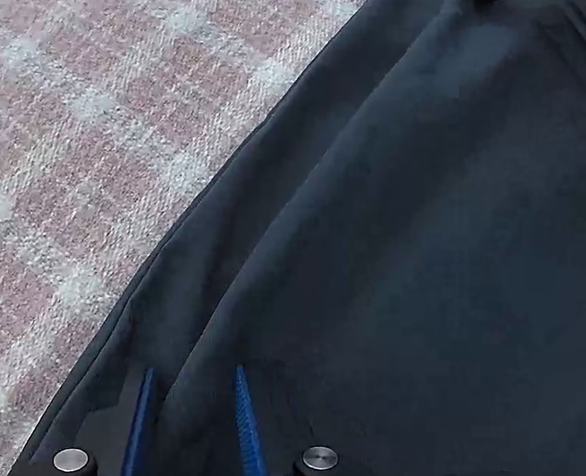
<question>Distance of the spot at <258, 328> from the lens?</question>
<answer>Around 116 mm</answer>
<question>Where along the depth axis is the spot at <50, 355>, counting from the camera?</question>
<answer>Around 112 mm</answer>
<question>60 mm: is the spot at <494, 468> farther than that from the camera?</question>
<answer>Yes</answer>
<question>I need to know: is the spot at <364, 295> over 300 mm from the camera?</question>
<answer>No</answer>
<question>Is distance camera to the spot at <334, 346> smaller than 200 mm?</question>
<answer>Yes</answer>
